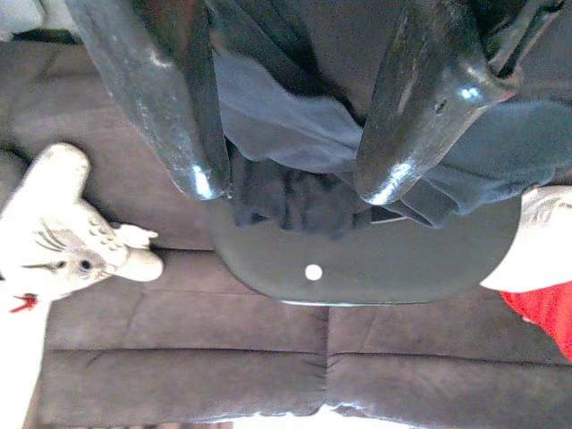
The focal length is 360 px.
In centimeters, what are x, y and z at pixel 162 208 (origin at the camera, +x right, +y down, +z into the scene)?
(-29.3, -2.9, 84.6)

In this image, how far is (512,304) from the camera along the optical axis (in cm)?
97.6

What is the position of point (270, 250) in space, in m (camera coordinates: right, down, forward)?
(-0.021, 0.040, 0.482)

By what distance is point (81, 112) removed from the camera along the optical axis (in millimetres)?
708

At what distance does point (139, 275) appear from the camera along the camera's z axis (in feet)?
3.34

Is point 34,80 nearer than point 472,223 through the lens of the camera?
No

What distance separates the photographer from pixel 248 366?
3.482 ft

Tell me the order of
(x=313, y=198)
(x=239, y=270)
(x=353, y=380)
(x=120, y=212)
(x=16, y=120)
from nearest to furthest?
1. (x=313, y=198)
2. (x=239, y=270)
3. (x=16, y=120)
4. (x=120, y=212)
5. (x=353, y=380)

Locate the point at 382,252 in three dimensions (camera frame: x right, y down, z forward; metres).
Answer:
(0.128, 0.042, 0.471)

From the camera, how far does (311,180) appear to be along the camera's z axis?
1.224 ft

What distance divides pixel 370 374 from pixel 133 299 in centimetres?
73.2

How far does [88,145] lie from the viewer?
28.08 inches

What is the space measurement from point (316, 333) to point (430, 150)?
1070 millimetres

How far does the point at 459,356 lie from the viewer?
1.04 m

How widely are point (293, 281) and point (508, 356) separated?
2.929 ft

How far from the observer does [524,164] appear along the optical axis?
21.0cm

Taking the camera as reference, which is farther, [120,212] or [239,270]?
[120,212]

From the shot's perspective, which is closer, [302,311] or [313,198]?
[313,198]

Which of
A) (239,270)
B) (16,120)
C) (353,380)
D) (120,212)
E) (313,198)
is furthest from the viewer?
(353,380)

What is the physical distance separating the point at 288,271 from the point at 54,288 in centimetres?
62.3

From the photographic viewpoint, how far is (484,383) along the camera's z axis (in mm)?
1017

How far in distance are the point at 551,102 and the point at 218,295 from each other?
0.98 meters

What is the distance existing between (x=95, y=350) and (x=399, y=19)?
1230 mm
